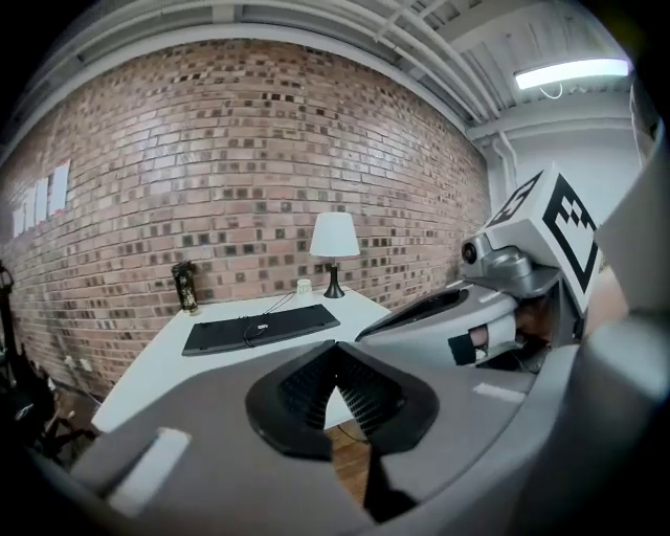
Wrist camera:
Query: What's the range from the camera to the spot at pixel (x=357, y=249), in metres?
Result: 0.649 meters
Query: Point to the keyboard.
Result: (x=261, y=330)
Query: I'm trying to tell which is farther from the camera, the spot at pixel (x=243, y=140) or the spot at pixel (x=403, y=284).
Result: the spot at pixel (x=403, y=284)
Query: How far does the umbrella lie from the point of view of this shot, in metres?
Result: no umbrella in view
